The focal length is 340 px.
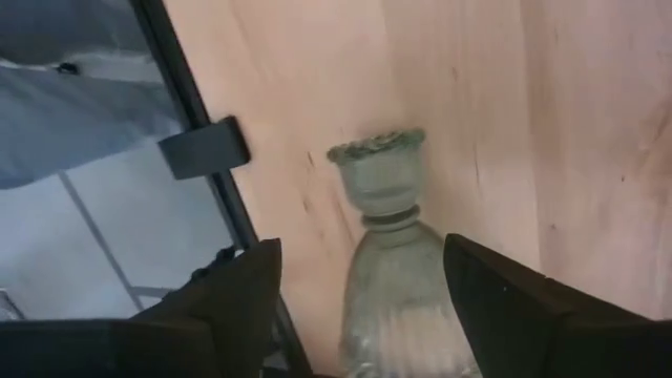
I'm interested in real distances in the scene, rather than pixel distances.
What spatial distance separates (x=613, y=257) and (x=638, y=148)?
0.151 ft

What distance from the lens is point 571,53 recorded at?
0.11 m

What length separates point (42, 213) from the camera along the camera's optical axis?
166.9cm

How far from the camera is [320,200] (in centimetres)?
17.7

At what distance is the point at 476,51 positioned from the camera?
4.84 inches

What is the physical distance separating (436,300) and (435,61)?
9.4cm

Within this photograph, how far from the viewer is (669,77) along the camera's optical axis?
0.11 m

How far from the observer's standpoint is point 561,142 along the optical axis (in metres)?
0.12

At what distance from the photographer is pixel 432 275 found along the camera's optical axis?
0.450 feet

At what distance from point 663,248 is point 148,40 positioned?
0.24m

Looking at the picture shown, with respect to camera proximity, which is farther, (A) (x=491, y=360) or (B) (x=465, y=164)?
(B) (x=465, y=164)

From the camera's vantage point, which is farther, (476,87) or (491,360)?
(476,87)

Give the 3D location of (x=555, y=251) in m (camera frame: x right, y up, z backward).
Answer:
(0.094, -0.026, -0.143)

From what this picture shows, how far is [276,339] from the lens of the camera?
0.779 ft

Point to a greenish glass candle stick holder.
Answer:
(391, 278)

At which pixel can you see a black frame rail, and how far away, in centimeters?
(183, 76), 17.4 centimeters

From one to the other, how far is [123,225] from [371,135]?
5.369 feet

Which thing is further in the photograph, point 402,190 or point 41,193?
point 41,193

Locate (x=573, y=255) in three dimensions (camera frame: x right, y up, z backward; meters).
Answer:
(0.101, -0.027, -0.141)
